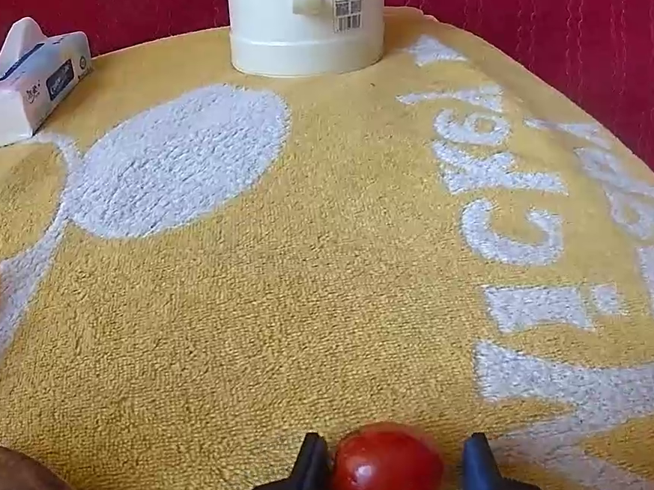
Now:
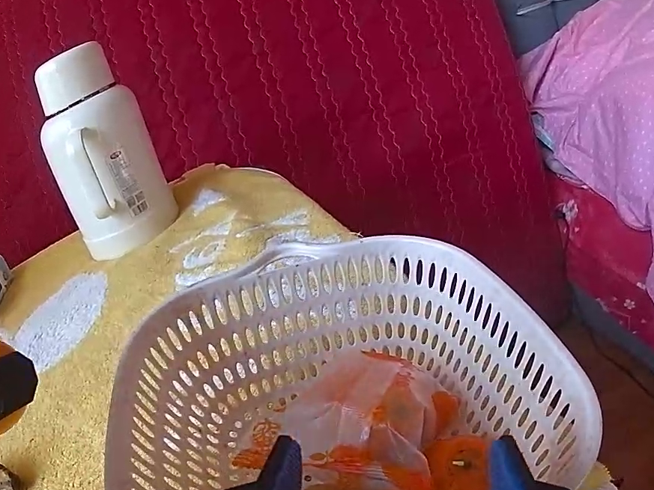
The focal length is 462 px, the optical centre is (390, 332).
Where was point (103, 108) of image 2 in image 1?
out of view
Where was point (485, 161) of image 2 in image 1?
[651, 131]
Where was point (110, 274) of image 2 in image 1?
[289, 100]
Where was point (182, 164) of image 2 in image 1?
hidden
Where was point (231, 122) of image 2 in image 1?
out of view
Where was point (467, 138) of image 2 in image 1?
[644, 101]
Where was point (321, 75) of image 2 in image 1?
out of view
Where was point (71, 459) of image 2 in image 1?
out of view
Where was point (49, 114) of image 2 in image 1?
out of view
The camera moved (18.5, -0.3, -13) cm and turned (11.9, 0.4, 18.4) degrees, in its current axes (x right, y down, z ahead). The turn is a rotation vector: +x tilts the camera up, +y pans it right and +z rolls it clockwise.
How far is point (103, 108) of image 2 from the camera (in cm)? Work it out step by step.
Match in image 1: out of view, so can't triangulate
Estimated depth ≈ 36.4 cm
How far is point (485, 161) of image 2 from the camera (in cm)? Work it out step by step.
Match in image 1: (651, 131)
Lens distortion: too large to triangulate
Estimated depth ≈ 100.9 cm
